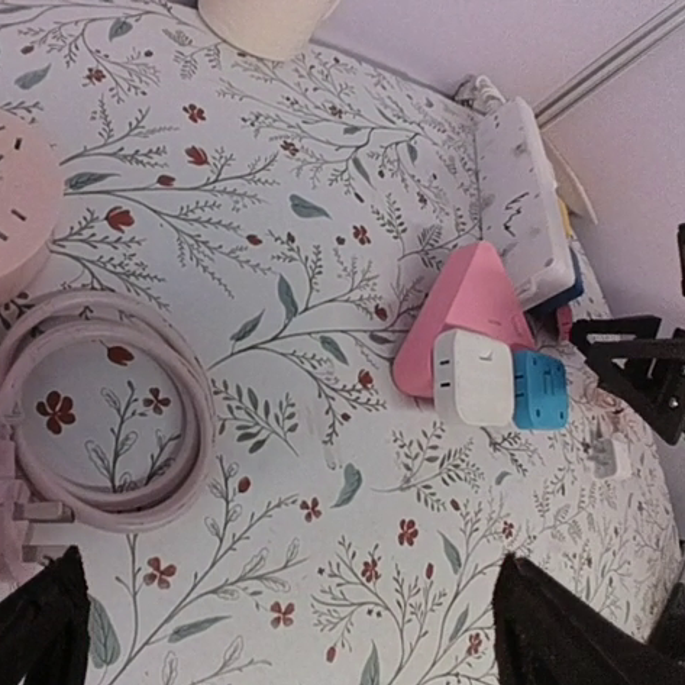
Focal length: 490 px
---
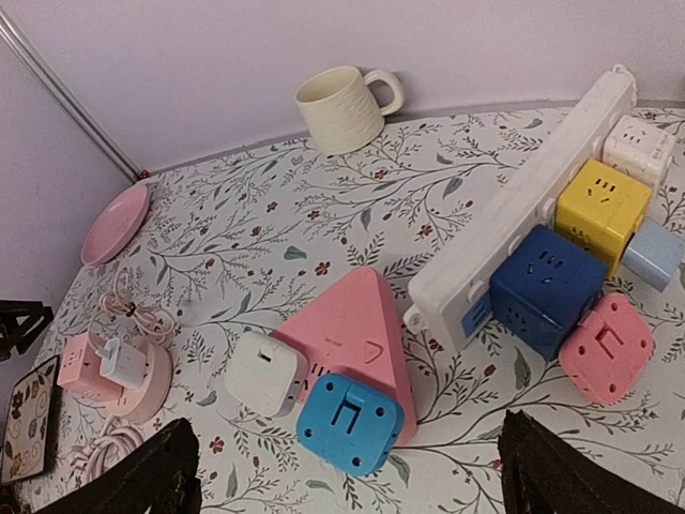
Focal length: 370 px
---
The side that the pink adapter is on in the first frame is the right.
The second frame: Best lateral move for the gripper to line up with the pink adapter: right.
